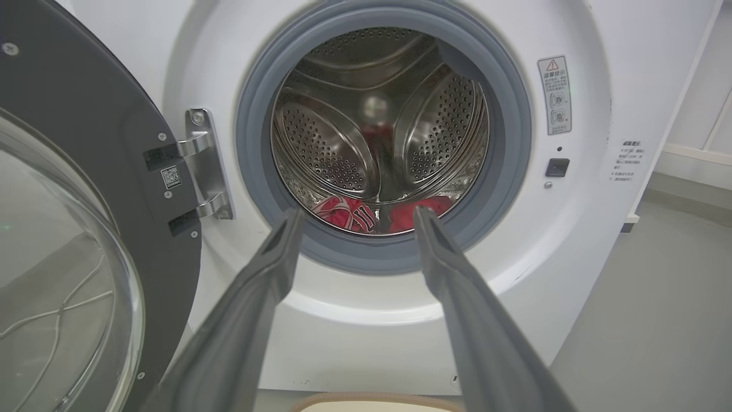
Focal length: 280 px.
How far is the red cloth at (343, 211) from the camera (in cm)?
58.3
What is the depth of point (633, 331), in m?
0.659
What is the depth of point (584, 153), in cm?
31.3
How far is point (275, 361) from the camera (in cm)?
49.1
